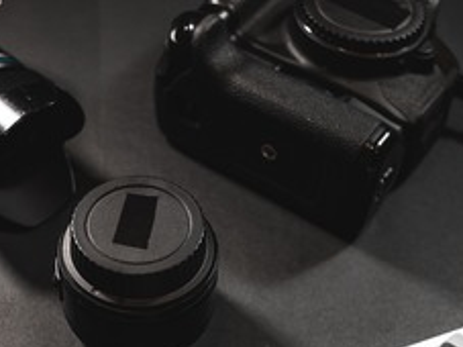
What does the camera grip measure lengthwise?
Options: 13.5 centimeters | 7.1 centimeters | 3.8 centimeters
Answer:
13.5 centimeters
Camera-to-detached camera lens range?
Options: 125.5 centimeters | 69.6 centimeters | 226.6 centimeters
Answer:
69.6 centimeters
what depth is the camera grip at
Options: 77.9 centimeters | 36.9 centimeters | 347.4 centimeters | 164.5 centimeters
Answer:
77.9 centimeters
